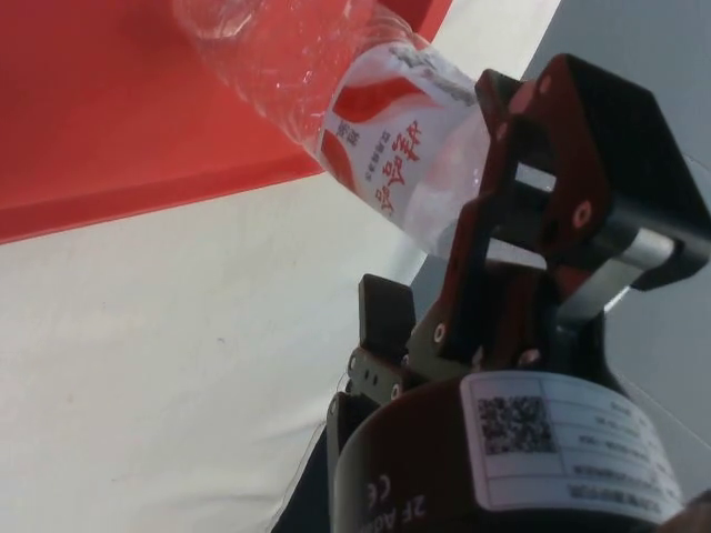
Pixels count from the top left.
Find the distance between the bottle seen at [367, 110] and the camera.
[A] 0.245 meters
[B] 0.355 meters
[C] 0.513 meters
[A]
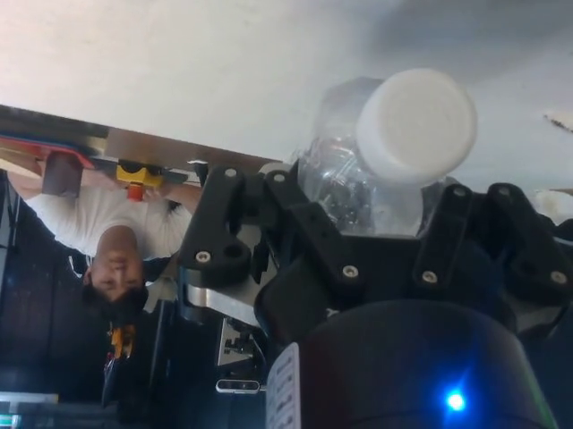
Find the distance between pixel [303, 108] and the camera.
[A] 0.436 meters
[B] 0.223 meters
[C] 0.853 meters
[A]
